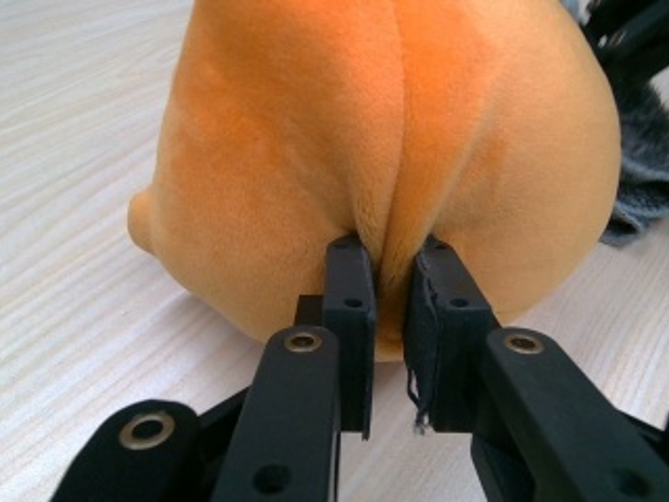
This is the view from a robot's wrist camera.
The actual distance between the point at [270, 270] and the point at [502, 189] is close to 58 millimeters.
Along the camera's viewing axis, the point at [588, 210] is 120 millimeters out.
From the camera's viewpoint, the closer of the point at [502, 189] and the point at [128, 377] is the point at [502, 189].
The camera sees the point at [19, 436] at a depth of 138 millimeters.
The vector from the point at [561, 260] to the point at [19, 436] has a length of 163 millimeters.
The range from the camera to the point at [561, 260] is 112 millimeters.
